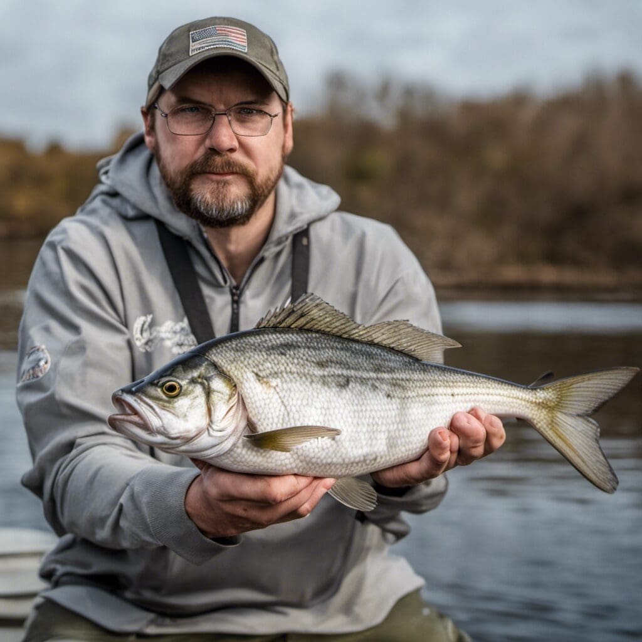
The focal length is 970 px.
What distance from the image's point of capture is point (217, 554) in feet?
9.66

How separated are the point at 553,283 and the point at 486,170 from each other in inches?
605

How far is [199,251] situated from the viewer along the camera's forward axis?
148 inches

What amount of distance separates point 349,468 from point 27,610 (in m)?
2.33

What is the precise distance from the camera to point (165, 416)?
2426mm

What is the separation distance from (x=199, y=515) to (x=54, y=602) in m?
1.10

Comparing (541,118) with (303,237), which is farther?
(541,118)

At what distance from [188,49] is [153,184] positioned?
0.61m

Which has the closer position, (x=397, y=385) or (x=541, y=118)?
(x=397, y=385)

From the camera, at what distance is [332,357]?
2711 millimetres

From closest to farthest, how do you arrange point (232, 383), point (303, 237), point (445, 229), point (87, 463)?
1. point (232, 383)
2. point (87, 463)
3. point (303, 237)
4. point (445, 229)

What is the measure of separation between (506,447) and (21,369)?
8767 millimetres

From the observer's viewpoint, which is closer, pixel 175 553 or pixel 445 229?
pixel 175 553

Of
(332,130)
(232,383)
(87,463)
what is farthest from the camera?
(332,130)

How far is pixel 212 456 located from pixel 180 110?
154 cm

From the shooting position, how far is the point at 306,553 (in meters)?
3.50

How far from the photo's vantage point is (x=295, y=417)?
2.53 meters

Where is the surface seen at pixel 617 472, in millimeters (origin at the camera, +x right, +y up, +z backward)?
(2985, -1526, -9758)

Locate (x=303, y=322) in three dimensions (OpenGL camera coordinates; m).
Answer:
(-0.05, 0.00, -2.78)

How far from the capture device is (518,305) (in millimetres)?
32312

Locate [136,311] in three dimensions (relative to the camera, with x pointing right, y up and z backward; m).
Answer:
(-0.69, 0.04, -3.63)

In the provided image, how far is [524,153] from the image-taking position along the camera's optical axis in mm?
53844

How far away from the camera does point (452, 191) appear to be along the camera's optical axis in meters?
53.6
